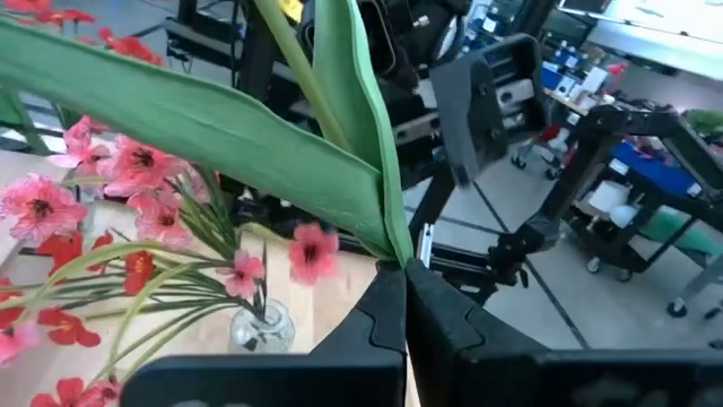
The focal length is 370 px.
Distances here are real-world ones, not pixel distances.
- measured distance the spot at x=110, y=93 to the spot at x=617, y=65: 5.0 metres
- extra camera distance the spot at x=534, y=172 compared to the spot at x=641, y=227: 1.7 metres
- distance camera to the spot at x=530, y=97: 0.2 metres
- the spot at x=681, y=219 distance to camera: 3.1 metres
- distance camera to the spot at x=618, y=210: 3.0 metres
- depth reading for the spot at x=110, y=93: 0.1 metres
- the spot at x=617, y=65 z-depth: 3.9 metres
